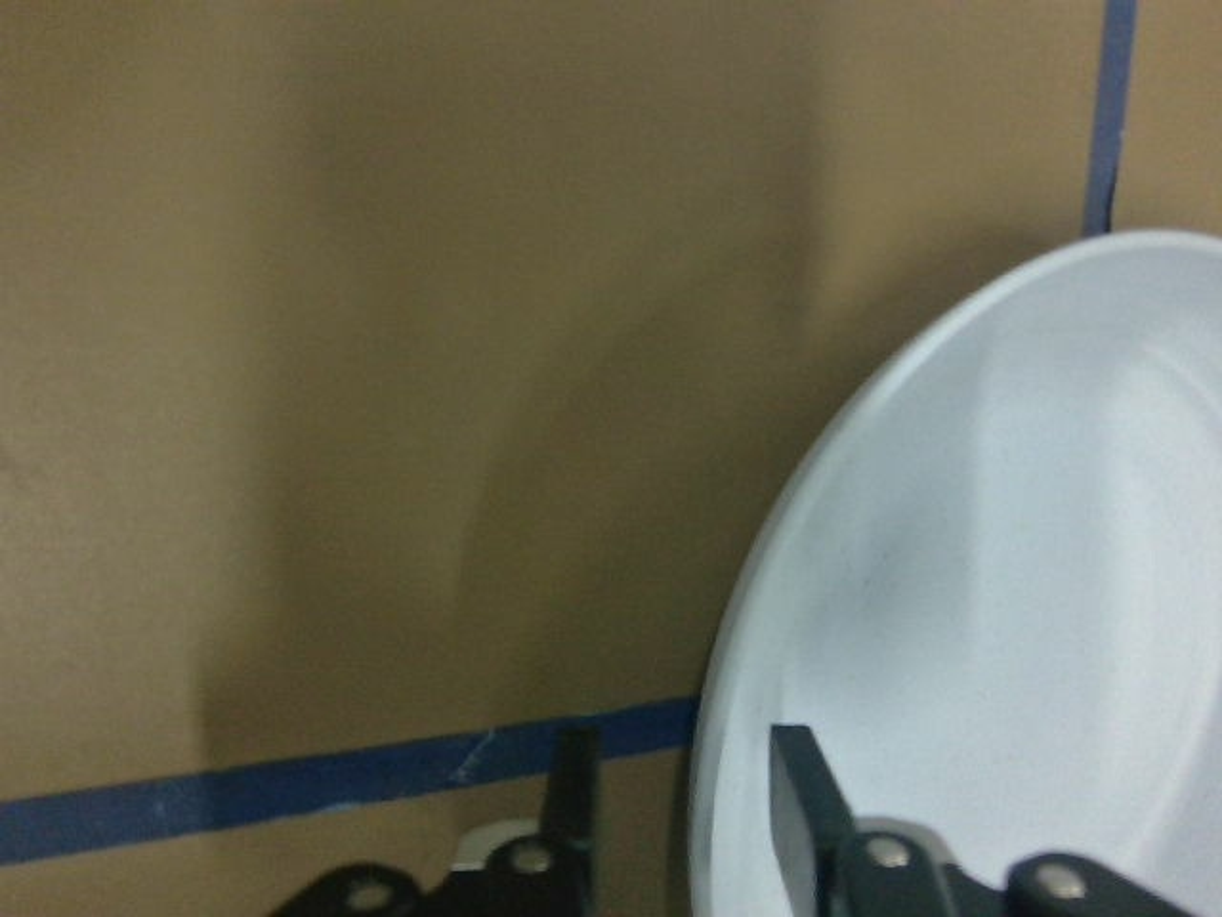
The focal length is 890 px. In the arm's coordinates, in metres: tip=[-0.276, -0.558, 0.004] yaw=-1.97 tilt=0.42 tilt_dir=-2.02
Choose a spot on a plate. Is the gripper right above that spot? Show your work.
Plate: pixel (978, 597)
Spot straight below the gripper: (684, 779)
Error right in the picture ≈ 0.078 m
Error up in the picture ≈ 0.021 m
Picture right, in the arm's axes = (cos(yaw), sin(yaw)) = (cos(-1.97), sin(-1.97)) = (-0.389, -0.921)
Picture up, in the arm's axes = (-sin(yaw), cos(yaw)) = (0.921, -0.389)
Move = error right × picture right + error up × picture up = 0.078 × (-0.389, -0.921) + 0.021 × (0.921, -0.389) = (-0.011, -0.080) m
Target = tip + move = (-0.276, -0.558) + (-0.011, -0.080) = (-0.287, -0.638) m
Length of the move = √((-0.011)² + (-0.080)²) = 0.081 m
Lined up (within 0.02 m)? 0.081 ≥ 0.02, so no
